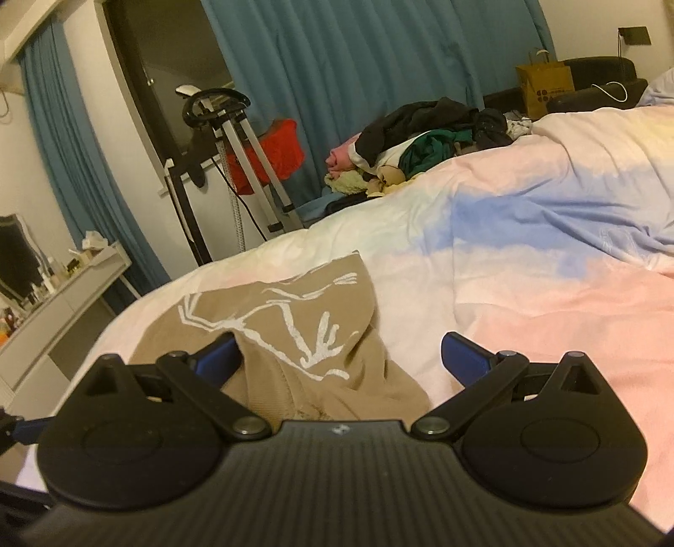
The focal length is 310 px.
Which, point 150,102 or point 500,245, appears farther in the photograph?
point 150,102

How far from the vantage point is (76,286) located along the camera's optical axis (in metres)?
1.067

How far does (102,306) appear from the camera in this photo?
153.3 centimetres

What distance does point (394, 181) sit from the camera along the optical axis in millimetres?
1051

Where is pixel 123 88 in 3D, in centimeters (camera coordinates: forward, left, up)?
(128.7, 129.4, 103.9)

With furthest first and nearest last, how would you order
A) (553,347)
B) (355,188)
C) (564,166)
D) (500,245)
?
(355,188)
(564,166)
(500,245)
(553,347)

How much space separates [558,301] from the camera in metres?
0.205

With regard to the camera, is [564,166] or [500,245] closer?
[500,245]

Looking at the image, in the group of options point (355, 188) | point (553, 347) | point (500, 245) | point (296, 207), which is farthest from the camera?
point (296, 207)

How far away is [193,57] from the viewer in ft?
4.367

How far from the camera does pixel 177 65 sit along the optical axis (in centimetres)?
134.2

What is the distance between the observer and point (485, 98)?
4.231 feet

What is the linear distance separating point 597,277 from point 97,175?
2.100 meters

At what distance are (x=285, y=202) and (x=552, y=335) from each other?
3.655 feet

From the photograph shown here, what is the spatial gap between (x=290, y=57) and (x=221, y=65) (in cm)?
45.7

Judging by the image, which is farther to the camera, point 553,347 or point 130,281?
point 130,281

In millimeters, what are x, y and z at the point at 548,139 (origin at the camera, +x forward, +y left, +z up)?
(436, -367, 222)

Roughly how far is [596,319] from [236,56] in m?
1.558

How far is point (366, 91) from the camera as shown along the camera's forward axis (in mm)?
1305

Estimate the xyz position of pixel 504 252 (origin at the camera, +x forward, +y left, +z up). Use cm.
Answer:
(28.3, -16.3, 1.1)

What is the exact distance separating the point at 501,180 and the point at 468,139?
73.1cm

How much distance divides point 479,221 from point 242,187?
94.4 cm

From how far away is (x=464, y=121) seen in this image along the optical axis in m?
0.990
